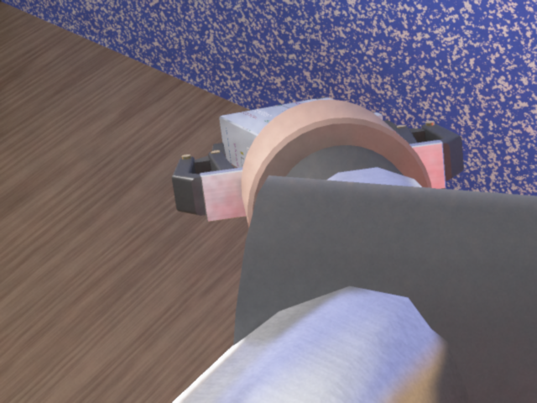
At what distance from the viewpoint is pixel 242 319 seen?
0.237 meters

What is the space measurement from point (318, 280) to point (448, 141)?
226 millimetres

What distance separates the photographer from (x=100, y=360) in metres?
0.585

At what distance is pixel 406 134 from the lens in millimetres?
467

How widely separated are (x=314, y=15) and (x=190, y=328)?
232 mm

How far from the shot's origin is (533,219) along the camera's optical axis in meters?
0.245

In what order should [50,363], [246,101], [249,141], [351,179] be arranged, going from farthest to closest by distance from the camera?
[246,101] > [50,363] > [249,141] > [351,179]

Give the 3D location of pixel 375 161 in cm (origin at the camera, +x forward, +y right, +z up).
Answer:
(35.5, 4.0, 1.5)

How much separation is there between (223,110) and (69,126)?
4.89 inches

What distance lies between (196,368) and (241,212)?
0.172 metres

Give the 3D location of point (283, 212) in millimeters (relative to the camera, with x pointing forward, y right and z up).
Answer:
(251, 4, -3)

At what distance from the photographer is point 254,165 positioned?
39.6 centimetres

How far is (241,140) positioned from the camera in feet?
1.725

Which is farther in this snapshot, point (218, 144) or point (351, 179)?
point (218, 144)

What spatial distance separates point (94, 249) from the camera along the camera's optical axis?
656 mm

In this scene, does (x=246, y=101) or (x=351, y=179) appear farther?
(x=246, y=101)

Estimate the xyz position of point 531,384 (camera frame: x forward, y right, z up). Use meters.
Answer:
(0.228, 0.063, -0.044)

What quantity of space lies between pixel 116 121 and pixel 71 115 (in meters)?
0.039

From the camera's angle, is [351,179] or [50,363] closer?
[351,179]

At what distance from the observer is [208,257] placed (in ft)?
2.117

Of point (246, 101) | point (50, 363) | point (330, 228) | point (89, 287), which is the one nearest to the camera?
point (330, 228)

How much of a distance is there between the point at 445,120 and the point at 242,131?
18.0cm

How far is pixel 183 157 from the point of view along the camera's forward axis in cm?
47.9
